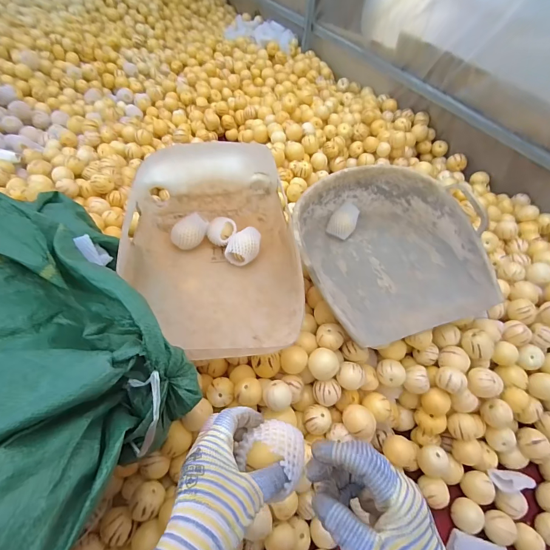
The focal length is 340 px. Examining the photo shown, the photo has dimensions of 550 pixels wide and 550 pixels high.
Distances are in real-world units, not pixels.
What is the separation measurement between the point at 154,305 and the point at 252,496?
494mm

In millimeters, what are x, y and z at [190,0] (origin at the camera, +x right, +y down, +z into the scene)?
(-555, -1814, 2276)

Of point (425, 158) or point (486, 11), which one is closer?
point (486, 11)

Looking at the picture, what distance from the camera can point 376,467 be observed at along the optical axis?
0.879ft

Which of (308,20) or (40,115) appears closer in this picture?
(40,115)

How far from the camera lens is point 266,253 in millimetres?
837

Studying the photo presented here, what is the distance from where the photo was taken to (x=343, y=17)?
153.6cm

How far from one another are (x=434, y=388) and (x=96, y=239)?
0.76m

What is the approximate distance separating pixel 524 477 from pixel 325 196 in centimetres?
76.6

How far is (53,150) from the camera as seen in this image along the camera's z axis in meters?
1.21

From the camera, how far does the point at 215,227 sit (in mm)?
828

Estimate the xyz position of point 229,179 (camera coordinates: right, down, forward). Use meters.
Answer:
(-0.103, -0.214, 0.775)

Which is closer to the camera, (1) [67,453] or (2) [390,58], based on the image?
(1) [67,453]

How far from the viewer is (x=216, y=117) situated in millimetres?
1481

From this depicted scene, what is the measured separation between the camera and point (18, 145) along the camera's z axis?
3.945 ft

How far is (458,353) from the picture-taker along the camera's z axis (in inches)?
29.53

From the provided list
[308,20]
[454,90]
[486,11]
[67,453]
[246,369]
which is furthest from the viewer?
[308,20]

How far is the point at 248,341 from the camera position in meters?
0.66

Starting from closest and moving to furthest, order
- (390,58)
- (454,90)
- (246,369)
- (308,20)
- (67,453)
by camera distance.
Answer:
(67,453) → (246,369) → (454,90) → (390,58) → (308,20)

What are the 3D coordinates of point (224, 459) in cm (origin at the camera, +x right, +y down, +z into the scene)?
(-4.6, 16.6, 31.1)

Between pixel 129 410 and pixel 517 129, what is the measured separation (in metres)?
1.43

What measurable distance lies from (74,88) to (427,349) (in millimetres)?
1731

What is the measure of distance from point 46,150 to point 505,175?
1648 mm
